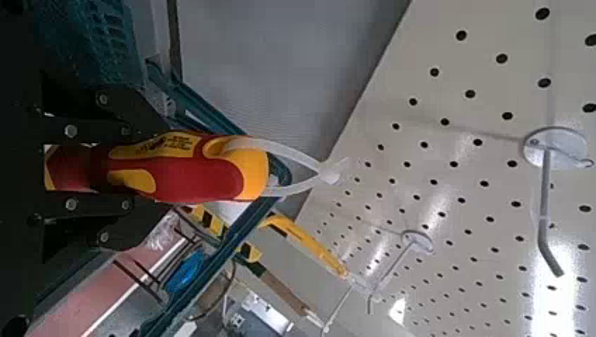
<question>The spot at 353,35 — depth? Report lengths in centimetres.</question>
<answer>Roughly 26.6 centimetres.</answer>
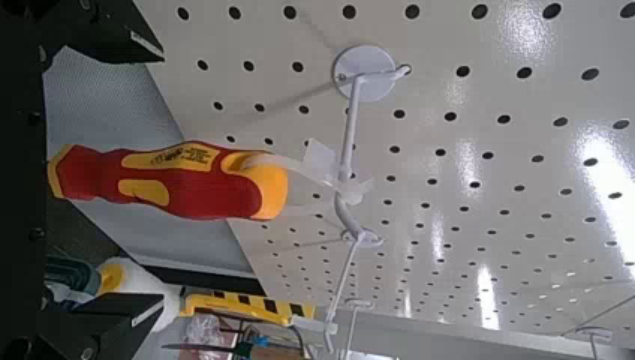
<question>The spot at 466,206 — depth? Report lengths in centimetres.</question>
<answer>Roughly 24.6 centimetres.</answer>
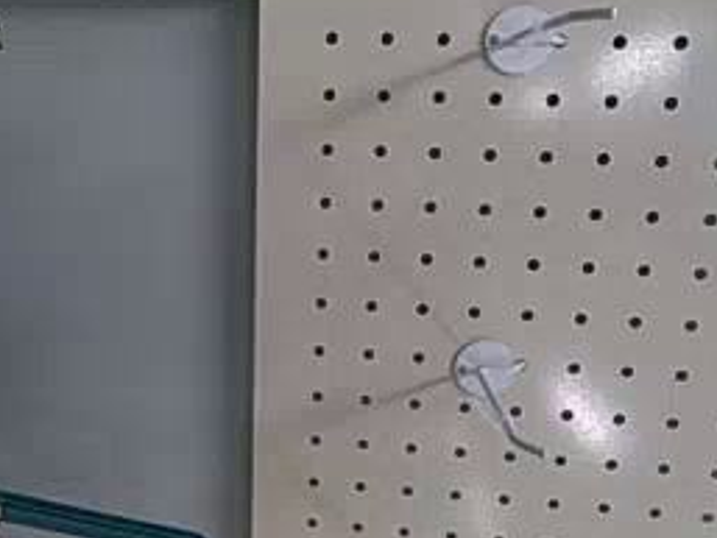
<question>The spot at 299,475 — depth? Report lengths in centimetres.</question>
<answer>Roughly 37.5 centimetres.</answer>
